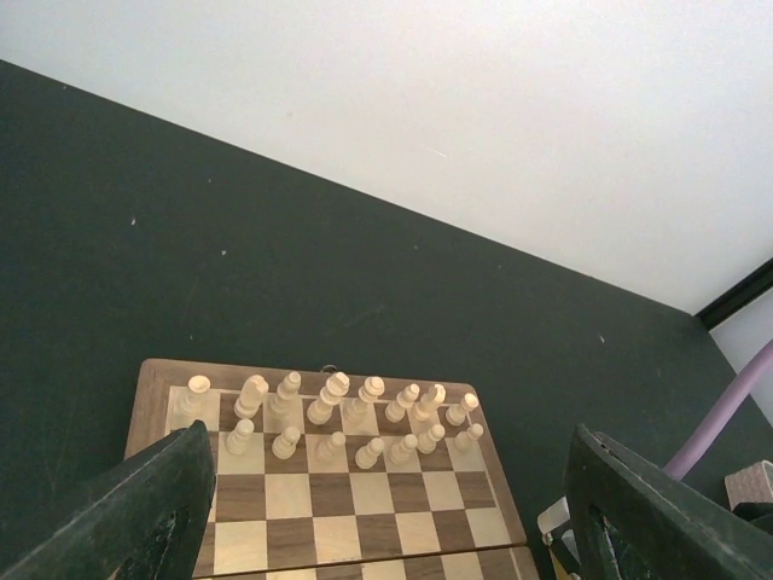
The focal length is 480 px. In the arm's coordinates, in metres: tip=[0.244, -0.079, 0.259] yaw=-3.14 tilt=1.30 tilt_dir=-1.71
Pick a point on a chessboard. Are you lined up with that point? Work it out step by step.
Chessboard: at (298, 514)
Going straight down, the gripper lands: below the image
Error right in the image ≈ 0.046 m
Error up in the image ≈ 0.079 m
Image right, in the arm's axes = (cos(yaw), sin(yaw)) = (cos(-3.14), sin(-3.14)) = (-1.000, -0.002)
Image up, in the arm's axes = (-sin(yaw), cos(yaw)) = (0.002, -1.000)
Move = error right × image right + error up × image up = 0.046 × (-1.000, -0.002) + 0.079 × (0.002, -1.000) = (-0.046, -0.079) m
Target = tip + move = (0.244, -0.079) + (-0.046, -0.079) = (0.198, -0.158) m
Length of the move = √((-0.046)² + (-0.079)²) = 0.091 m
Lined up (within 0.02 m)? 0.091 ≥ 0.02, so no
